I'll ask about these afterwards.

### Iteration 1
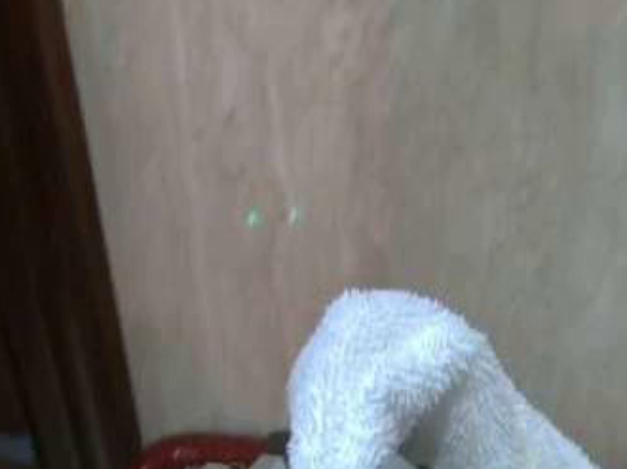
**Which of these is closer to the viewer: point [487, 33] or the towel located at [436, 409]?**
towel located at [436, 409]


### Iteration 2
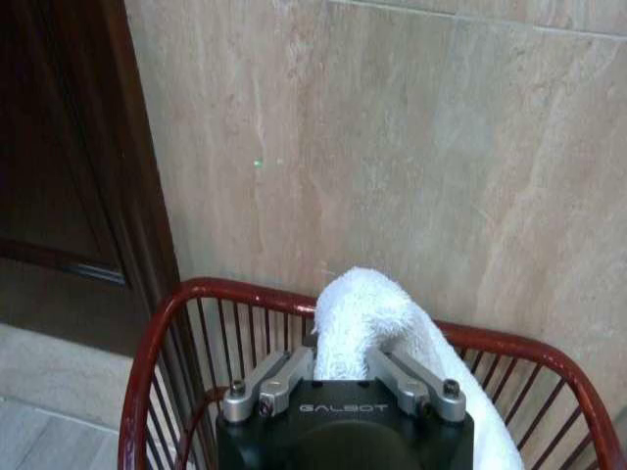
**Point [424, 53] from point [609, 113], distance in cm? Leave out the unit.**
11.7

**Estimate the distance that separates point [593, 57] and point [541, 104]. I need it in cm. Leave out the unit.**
2.9

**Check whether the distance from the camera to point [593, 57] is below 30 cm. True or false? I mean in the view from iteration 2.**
True

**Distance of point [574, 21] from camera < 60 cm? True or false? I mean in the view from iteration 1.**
True

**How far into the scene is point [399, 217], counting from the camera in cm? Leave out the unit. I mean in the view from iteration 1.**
33.3

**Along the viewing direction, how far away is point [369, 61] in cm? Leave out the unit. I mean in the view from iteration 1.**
30.9

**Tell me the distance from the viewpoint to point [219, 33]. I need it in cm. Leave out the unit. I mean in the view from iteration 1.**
31.6

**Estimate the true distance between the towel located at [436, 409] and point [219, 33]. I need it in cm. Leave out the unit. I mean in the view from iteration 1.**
20.3

